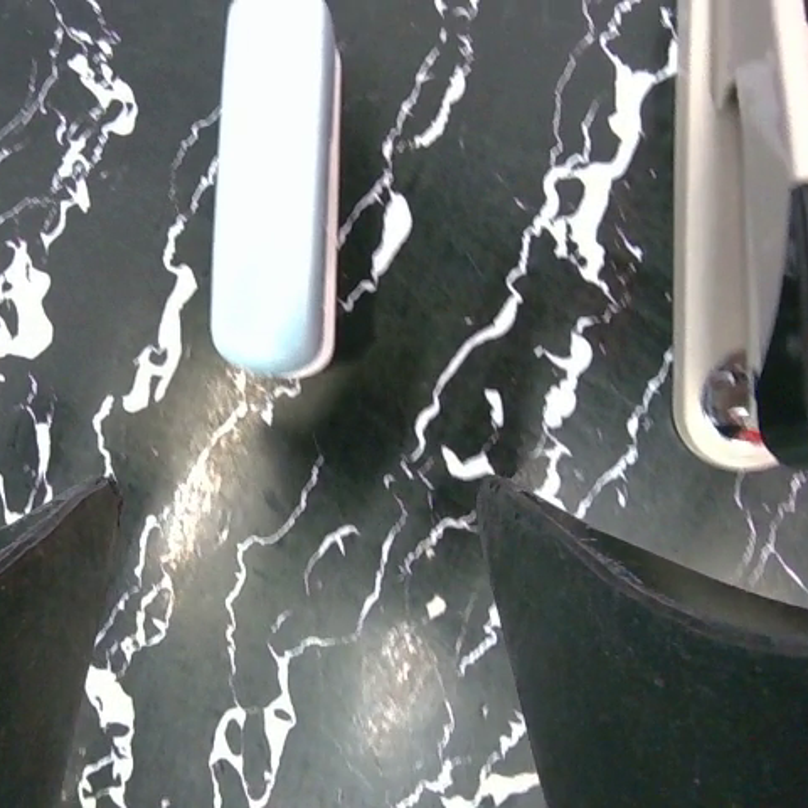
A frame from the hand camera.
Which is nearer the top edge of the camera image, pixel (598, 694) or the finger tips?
the finger tips
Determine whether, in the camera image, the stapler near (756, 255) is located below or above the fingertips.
above
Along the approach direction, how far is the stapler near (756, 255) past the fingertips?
5.3 cm
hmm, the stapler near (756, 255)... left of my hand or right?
right
